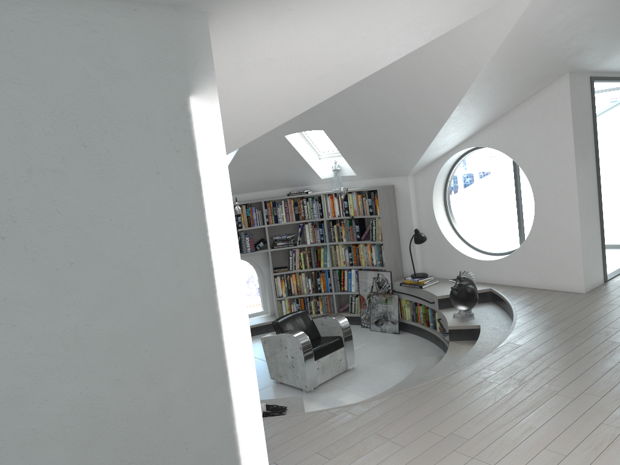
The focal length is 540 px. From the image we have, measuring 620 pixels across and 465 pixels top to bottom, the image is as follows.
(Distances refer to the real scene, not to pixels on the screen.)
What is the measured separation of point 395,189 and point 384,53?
4141mm

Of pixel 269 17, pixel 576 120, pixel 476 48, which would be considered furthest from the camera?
pixel 576 120

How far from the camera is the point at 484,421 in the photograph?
3.54 metres

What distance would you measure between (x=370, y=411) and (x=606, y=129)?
1095 inches

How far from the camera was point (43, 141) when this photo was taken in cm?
214

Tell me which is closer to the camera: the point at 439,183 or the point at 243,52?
the point at 243,52

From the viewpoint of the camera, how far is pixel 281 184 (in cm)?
839

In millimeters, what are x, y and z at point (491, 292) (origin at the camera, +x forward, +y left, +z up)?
(6702, -2264, -946)

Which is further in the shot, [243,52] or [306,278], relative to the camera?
[306,278]

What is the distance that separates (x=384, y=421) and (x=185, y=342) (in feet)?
5.94

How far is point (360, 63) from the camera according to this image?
12.3 feet

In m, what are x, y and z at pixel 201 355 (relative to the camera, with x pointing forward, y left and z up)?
(2.58, 0.52, -0.67)

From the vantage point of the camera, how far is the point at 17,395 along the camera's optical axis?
6.82 ft

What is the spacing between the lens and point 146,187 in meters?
2.41

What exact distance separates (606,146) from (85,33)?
96.7 feet

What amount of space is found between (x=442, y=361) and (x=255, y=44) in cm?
386

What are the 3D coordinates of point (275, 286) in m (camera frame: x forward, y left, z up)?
(8.30, 0.53, -1.08)

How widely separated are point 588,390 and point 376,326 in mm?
4087

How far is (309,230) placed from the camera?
8.29 m

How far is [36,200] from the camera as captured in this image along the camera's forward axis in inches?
83.4

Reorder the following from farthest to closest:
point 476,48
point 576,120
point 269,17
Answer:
point 576,120
point 476,48
point 269,17

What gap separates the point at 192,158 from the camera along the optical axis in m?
2.55

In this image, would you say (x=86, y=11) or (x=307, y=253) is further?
(x=307, y=253)
